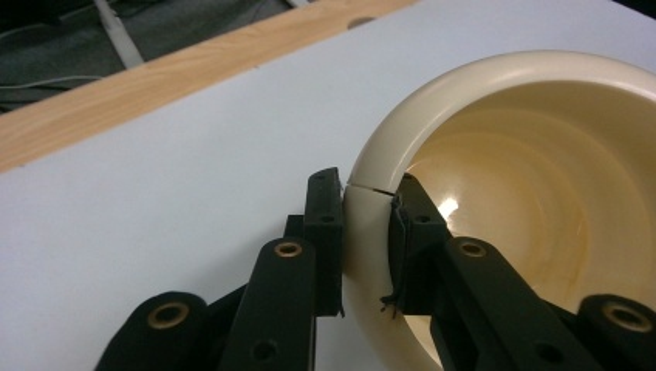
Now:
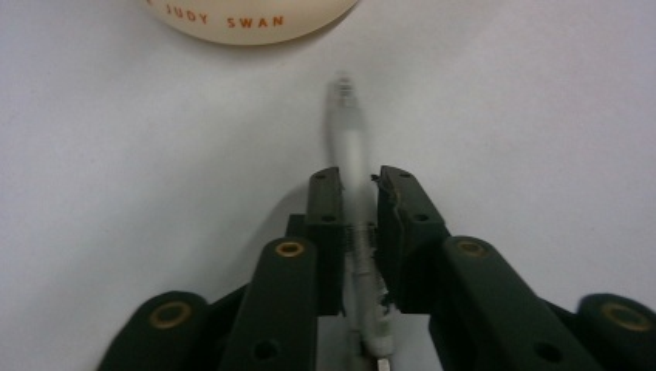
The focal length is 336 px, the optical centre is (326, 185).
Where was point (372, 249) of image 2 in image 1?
moved
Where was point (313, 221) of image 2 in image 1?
on the gripper
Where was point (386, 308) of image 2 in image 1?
moved
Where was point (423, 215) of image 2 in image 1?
on the gripper
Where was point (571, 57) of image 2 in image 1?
out of view
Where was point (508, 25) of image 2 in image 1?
out of view
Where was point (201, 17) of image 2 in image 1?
out of view
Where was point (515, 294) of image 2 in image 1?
on the gripper
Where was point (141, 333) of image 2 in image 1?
on the gripper
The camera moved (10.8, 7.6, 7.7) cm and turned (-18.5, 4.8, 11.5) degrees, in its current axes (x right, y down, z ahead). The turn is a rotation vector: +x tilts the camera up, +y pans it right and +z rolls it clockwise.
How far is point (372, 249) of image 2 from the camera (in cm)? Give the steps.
In image 1: it moved, so can't triangulate
Depth ≈ 9.1 cm
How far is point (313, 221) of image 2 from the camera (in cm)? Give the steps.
In image 1: it moves with the camera, so can't triangulate
Depth ≈ 7.5 cm
